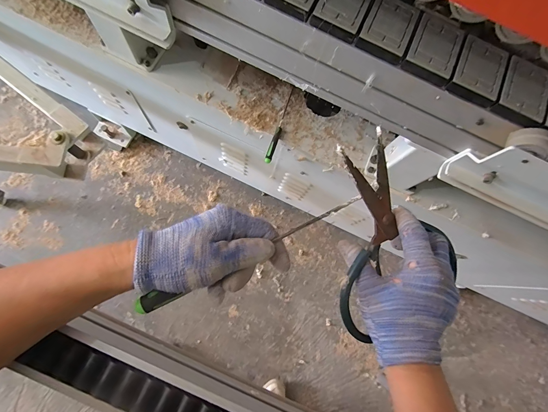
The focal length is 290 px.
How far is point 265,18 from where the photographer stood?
38.8 centimetres

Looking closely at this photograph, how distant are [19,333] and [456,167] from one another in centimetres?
57.4

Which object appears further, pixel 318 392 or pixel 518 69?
pixel 318 392

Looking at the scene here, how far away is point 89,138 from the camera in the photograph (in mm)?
773

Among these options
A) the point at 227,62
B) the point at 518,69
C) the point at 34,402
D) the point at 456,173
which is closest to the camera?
the point at 518,69

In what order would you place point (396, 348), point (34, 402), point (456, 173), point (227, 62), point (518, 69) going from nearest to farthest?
1. point (396, 348)
2. point (518, 69)
3. point (456, 173)
4. point (227, 62)
5. point (34, 402)

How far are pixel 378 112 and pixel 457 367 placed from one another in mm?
1179

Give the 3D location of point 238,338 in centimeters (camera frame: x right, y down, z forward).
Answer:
(-13.9, 51.3, 110.8)

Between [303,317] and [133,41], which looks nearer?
[133,41]

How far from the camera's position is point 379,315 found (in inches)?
10.07

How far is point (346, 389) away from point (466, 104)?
1.07 meters

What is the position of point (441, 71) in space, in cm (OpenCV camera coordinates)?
(20.7, -16.7, 35.4)

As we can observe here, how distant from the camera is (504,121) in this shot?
37.6 cm

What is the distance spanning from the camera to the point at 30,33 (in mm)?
884

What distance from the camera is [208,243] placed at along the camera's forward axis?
0.21 metres

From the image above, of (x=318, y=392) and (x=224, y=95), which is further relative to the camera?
(x=318, y=392)

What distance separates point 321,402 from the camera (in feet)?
3.52

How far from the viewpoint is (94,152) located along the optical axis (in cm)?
74.2

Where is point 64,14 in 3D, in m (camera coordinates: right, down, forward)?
(-0.507, -0.464, 0.691)

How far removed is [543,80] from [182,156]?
1.17m

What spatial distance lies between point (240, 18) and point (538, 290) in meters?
1.03

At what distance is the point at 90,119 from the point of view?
1.24 meters

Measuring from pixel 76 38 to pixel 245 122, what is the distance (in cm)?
46.5
